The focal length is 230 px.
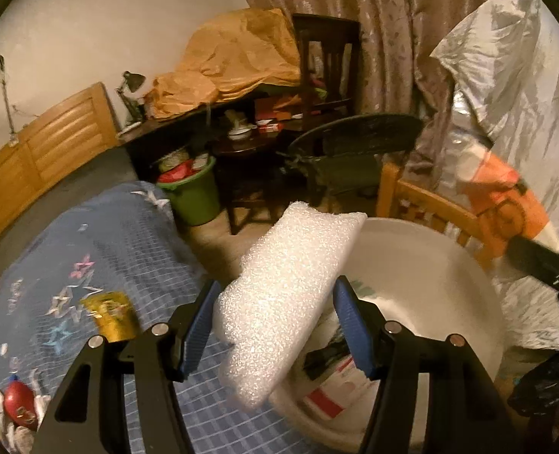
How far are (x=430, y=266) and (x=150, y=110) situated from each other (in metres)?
1.62

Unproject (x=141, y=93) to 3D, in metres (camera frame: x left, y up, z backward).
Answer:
(0.989, 0.964, -1.251)

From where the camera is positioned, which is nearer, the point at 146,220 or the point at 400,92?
the point at 146,220

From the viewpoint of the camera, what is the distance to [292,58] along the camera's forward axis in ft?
3.17

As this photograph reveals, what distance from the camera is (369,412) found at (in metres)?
0.22

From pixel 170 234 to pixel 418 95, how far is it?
1.07 m

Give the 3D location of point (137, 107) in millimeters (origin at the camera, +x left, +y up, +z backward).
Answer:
(998, 840, -1257)

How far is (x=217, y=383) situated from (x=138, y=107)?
5.718 feet

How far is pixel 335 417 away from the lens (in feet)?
0.74

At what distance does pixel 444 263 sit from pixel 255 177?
3.422ft

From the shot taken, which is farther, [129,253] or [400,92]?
[400,92]

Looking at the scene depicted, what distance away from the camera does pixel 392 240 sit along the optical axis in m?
0.26

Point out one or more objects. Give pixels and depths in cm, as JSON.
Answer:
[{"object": "blue star-patterned bed", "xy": [104, 249], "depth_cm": 33.8}, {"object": "wicker chair", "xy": [355, 154], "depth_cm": 65.3}, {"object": "gold wrapper", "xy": [112, 316], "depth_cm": 18.6}, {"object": "green bin", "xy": [196, 196], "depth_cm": 111.2}, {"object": "white bucket", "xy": [427, 249], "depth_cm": 23.1}, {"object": "white foam sheet", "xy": [287, 291], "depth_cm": 10.1}]

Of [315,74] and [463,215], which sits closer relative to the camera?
[463,215]

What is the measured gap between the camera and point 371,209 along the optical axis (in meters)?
1.12

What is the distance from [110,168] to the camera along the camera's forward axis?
865 millimetres

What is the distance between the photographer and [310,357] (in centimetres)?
29.5

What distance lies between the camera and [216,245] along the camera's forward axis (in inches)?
42.43
